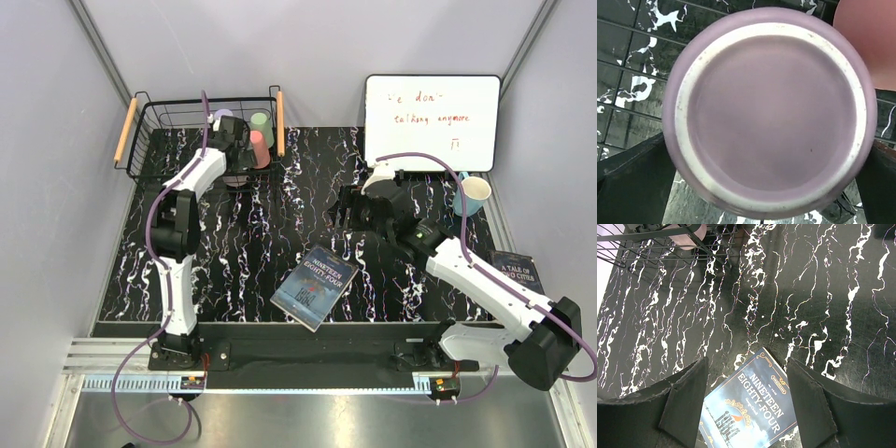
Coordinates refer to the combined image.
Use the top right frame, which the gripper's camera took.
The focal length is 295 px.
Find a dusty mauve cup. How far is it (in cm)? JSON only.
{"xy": [769, 112], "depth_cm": 11.0}
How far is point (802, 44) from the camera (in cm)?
10.4
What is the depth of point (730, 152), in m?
0.11
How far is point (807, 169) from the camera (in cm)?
11.1
